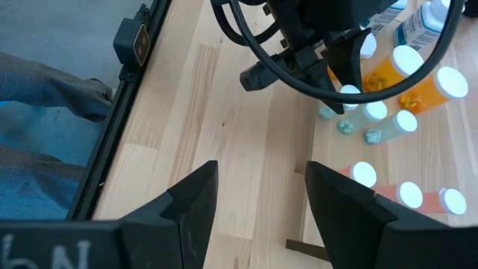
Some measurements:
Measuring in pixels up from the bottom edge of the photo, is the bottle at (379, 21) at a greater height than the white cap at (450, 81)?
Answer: yes
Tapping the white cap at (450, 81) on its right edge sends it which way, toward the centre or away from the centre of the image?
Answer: toward the centre
